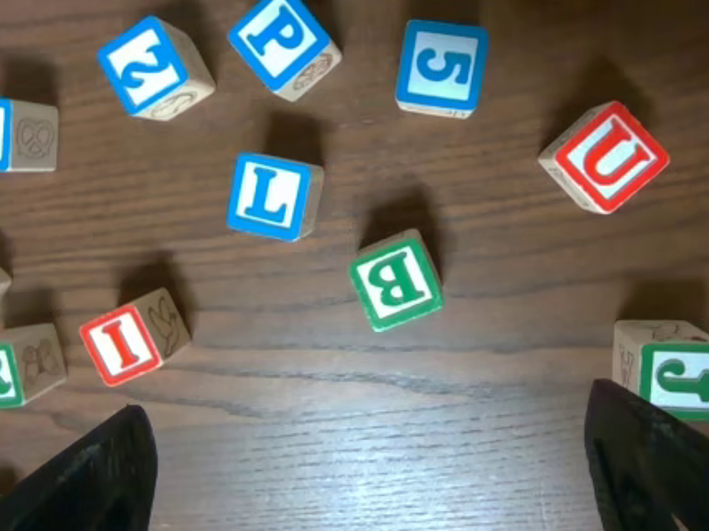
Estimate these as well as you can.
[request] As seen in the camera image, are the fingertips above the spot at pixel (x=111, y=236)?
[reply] No
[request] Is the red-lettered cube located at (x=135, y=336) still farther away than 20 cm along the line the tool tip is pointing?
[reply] No
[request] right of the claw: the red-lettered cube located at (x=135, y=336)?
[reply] No
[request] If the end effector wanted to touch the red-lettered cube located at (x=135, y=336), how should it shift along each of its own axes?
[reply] 9.3 cm left, 5.9 cm down, 11.8 cm forward
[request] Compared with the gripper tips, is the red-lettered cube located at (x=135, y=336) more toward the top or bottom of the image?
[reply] Top
